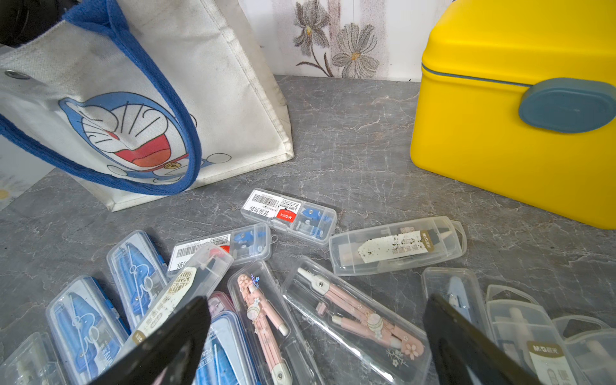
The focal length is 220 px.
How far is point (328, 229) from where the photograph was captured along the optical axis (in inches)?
10.09

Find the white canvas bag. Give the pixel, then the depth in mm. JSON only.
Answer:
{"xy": [213, 84], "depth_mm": 240}

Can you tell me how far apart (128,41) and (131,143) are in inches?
4.10

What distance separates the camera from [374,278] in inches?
8.91

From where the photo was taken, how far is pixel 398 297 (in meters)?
0.211

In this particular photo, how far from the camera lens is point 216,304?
0.760ft

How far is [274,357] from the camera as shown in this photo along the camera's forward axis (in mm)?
195

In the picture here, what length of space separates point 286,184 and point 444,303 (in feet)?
0.846

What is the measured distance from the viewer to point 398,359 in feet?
0.604

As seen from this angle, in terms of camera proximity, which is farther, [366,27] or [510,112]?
[366,27]

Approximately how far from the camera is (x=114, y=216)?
0.364 m

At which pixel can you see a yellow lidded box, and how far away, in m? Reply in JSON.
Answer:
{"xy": [499, 134], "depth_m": 0.190}

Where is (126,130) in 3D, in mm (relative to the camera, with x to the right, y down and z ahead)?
(-190, -54, 221)

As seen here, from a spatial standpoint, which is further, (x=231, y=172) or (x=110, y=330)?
(x=231, y=172)

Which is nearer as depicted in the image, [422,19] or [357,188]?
[357,188]

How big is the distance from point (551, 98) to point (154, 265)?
412 mm

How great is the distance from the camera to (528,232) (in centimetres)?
21.8

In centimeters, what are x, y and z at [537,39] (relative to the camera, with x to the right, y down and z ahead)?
(15.6, -9.5, 15.0)

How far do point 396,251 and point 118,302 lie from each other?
34.2cm
